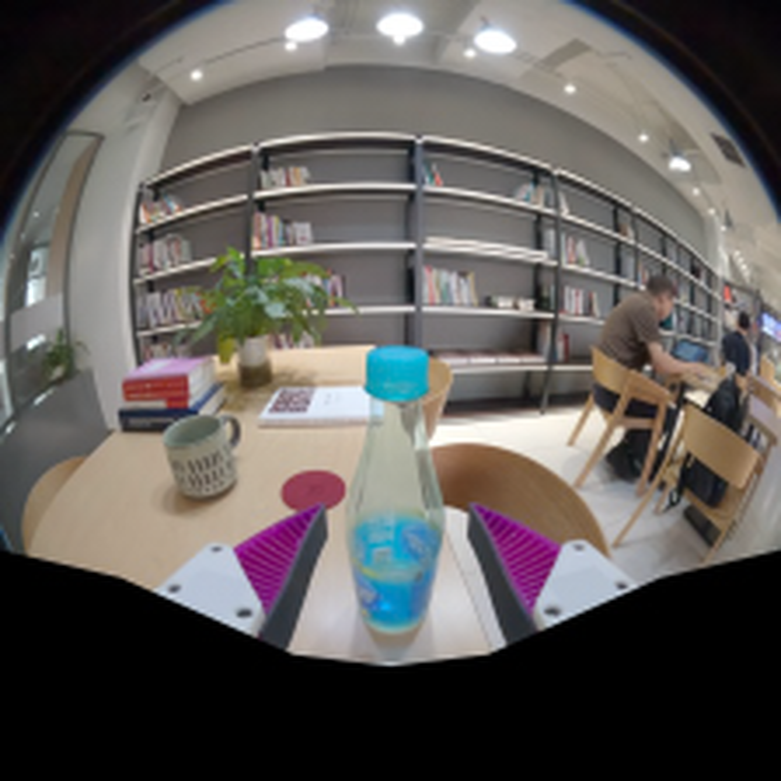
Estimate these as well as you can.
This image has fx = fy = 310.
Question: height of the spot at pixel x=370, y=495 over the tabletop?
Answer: 0.155 meters

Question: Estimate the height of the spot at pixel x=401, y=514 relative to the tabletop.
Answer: 0.148 meters

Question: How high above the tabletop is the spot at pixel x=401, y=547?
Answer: 0.125 meters

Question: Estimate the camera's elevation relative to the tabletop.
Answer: 0.264 meters

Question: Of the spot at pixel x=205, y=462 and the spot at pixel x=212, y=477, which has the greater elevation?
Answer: the spot at pixel x=205, y=462

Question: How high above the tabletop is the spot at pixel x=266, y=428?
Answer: 0.000 meters

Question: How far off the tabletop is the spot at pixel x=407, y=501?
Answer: 0.155 meters

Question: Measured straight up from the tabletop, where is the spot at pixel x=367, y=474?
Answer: 0.165 meters

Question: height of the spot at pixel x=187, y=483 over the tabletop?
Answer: 0.034 meters

